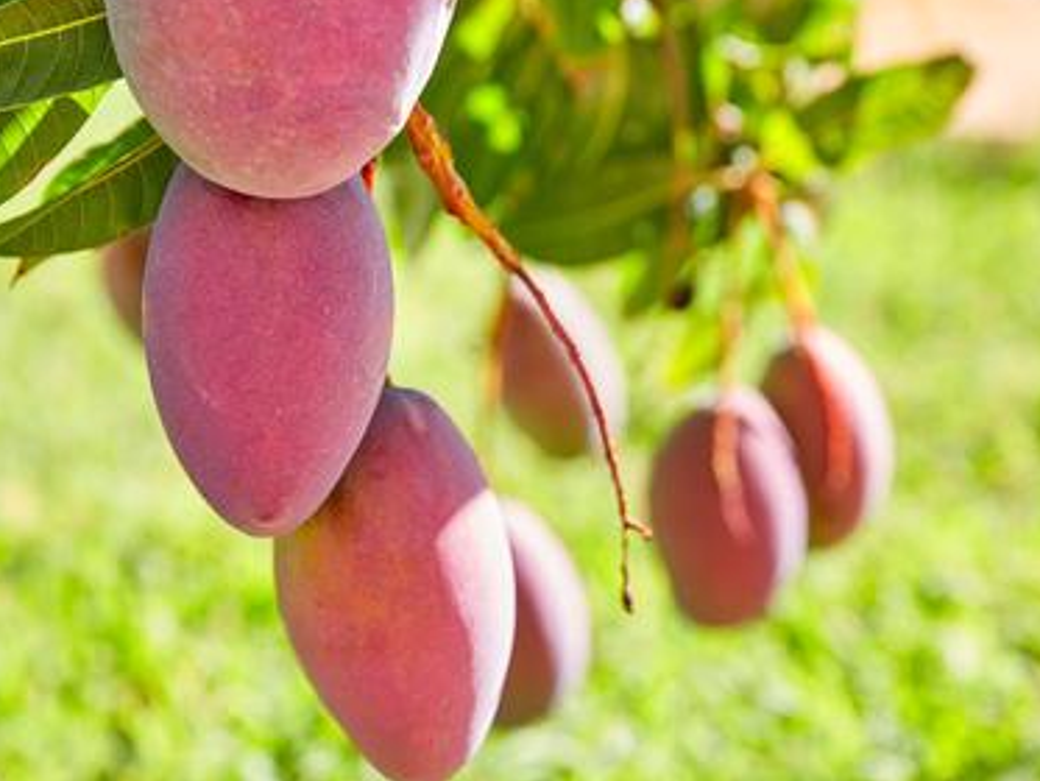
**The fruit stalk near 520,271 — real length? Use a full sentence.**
The actual length of the fruit stalk near 520,271 is close to 6 in.

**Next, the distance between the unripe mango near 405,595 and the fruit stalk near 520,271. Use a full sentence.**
The vector from the unripe mango near 405,595 to the fruit stalk near 520,271 has a length of 5 in.

